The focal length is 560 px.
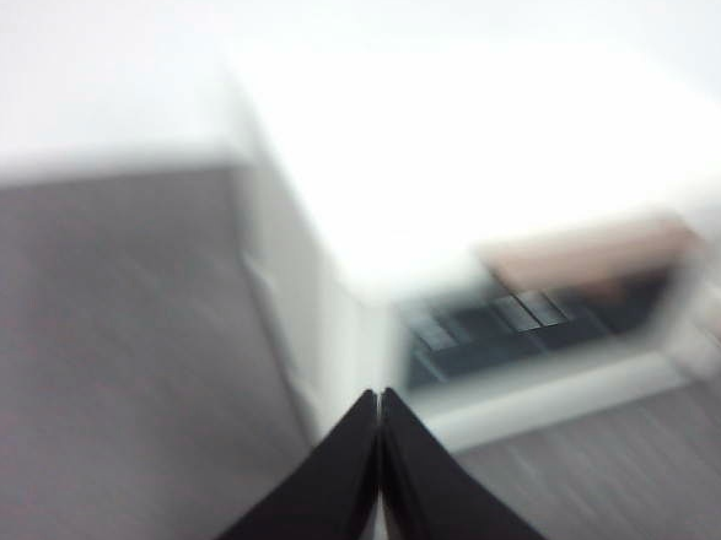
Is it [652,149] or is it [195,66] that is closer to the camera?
[652,149]

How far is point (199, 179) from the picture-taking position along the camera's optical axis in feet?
2.23

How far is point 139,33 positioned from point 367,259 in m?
0.47

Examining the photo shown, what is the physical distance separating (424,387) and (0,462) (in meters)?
0.29

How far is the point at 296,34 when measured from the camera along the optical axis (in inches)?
24.99

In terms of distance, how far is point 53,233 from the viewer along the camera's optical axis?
0.58 metres

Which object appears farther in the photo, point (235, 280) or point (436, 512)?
point (235, 280)

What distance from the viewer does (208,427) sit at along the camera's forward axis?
0.42 m

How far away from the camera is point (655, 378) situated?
45.8 cm

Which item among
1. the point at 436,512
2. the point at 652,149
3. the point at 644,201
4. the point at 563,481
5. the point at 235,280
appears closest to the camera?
the point at 436,512

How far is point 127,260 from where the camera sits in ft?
1.83

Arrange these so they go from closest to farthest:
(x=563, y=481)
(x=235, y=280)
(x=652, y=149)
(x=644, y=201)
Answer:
1. (x=644, y=201)
2. (x=652, y=149)
3. (x=563, y=481)
4. (x=235, y=280)

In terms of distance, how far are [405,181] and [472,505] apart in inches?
9.89

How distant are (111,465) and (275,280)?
16.7 cm

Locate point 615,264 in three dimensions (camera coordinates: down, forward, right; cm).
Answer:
(-0.3, 29.3, 13.6)

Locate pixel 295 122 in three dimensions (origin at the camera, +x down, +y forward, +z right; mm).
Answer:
(-95, 358, -41)

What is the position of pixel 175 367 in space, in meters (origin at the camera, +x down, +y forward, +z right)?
(0.079, 0.457, -0.149)

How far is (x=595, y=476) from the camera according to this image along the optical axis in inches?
16.09

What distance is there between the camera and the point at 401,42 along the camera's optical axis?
0.66 m

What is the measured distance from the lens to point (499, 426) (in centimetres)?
41.1

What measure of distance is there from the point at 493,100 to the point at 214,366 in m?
0.30

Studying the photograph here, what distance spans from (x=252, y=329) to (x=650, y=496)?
0.34 m

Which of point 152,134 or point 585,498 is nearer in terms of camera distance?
point 585,498
